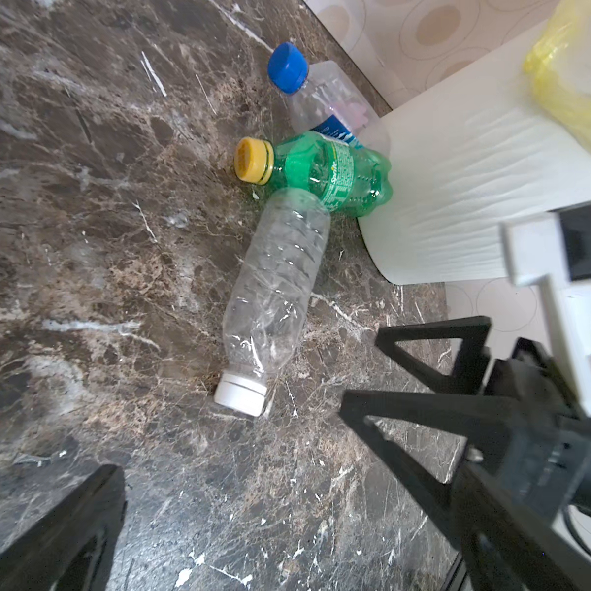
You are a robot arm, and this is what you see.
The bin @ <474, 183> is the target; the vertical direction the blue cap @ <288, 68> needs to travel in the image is down.
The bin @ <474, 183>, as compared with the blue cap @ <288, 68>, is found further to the right in the image.
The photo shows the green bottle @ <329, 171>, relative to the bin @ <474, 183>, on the left.
